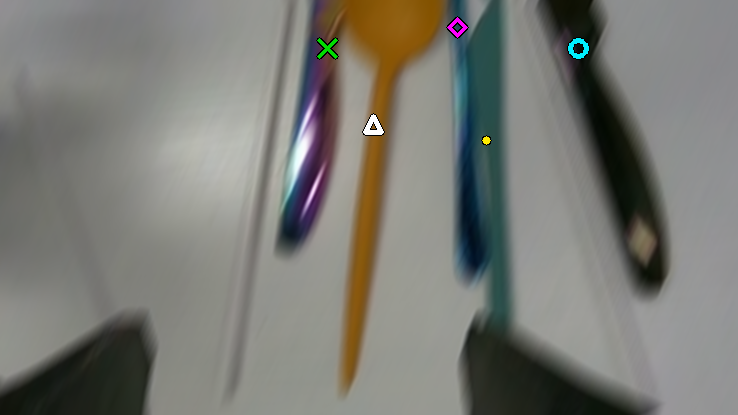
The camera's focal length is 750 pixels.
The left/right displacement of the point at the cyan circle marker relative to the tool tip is 10.7 cm right.
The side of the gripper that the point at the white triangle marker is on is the right.
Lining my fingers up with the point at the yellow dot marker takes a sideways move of 7.2 cm right.
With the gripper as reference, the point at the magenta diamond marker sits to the right.
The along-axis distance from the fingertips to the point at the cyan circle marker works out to 16.4 cm.
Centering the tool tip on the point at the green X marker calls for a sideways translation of 1.0 cm right.
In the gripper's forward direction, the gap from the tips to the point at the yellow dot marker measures 14.1 cm.
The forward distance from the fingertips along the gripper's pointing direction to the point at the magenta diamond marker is 18.0 cm.
